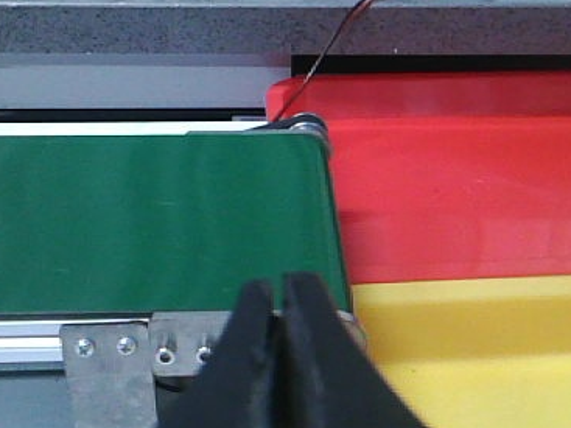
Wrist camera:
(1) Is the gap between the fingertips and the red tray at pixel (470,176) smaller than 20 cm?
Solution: no
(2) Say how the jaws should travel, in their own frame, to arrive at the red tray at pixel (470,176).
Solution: right: 12.7 cm; down: 14.2 cm; forward: 37.8 cm
